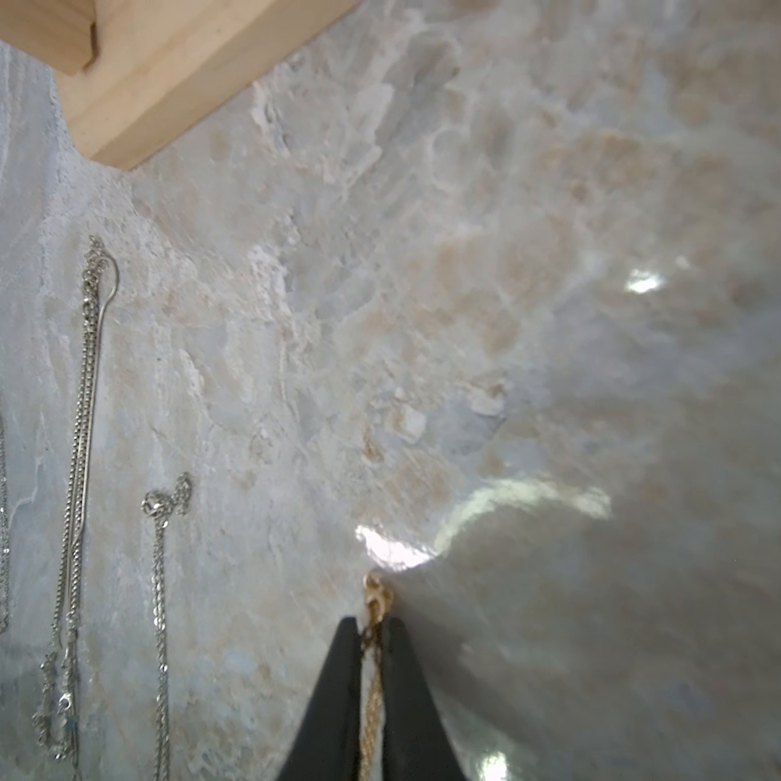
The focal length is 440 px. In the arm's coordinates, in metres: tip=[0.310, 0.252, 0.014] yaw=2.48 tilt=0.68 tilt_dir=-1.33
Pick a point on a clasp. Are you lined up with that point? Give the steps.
Clasp: pixel (376, 596)
Where the gripper would land if lowered vertically: (380, 640)
Offset right in the picture ≈ -0.002 m
Offset up in the picture ≈ 0.007 m
Picture right, in the arm's axes = (cos(yaw), sin(yaw)) = (cos(2.48), sin(2.48)) = (-0.789, 0.614)
Picture up, in the arm's axes = (-sin(yaw), cos(yaw)) = (-0.614, -0.789)
Move = offset right · picture right + offset up · picture up = -0.002 · (-0.789, 0.614) + 0.007 · (-0.614, -0.789) = (-0.003, -0.007) m
New position = tip + move = (0.310, 0.252) + (-0.003, -0.007) = (0.307, 0.245) m
Distance to move = √((-0.003)² + (-0.007)²) = 0.008 m
Lined up (within 0.02 m)? 0.008 < 0.02, so yes
